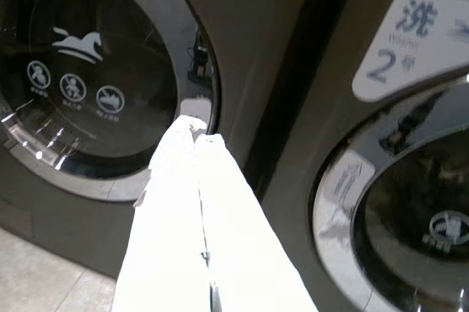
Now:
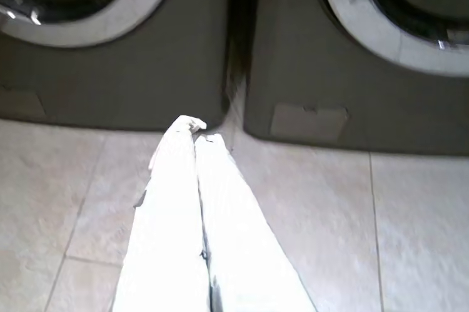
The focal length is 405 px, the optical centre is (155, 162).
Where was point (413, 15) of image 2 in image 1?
[389, 275]
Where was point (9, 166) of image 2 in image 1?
out of view
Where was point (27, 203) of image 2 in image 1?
out of view
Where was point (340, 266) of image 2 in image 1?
out of view
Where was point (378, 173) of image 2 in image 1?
out of view
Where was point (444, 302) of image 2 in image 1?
out of view
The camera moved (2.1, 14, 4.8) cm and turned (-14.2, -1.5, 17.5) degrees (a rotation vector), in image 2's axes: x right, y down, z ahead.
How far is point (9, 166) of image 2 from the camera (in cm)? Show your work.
Same point in image 1: out of view, so can't triangulate
Depth by eye ≈ 107.0 cm
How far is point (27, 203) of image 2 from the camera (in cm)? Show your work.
Same point in image 1: out of view, so can't triangulate
Depth by eye ≈ 100.3 cm
